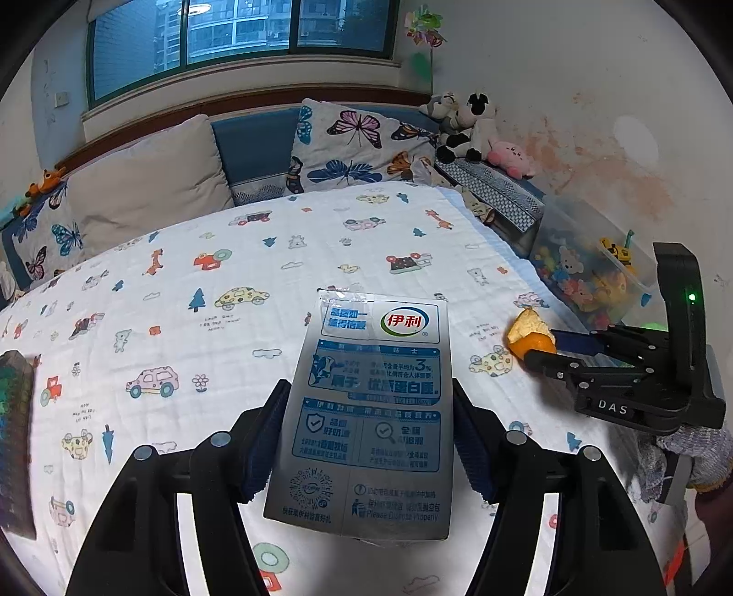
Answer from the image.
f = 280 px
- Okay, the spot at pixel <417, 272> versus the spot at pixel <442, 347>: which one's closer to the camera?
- Pretty sure it's the spot at pixel <442, 347>.
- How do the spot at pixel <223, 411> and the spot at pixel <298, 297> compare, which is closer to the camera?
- The spot at pixel <223, 411> is the nearer one.
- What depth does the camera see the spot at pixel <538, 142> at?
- About 84.4 cm from the camera.
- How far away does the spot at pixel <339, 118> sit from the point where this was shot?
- Around 85.0 cm.
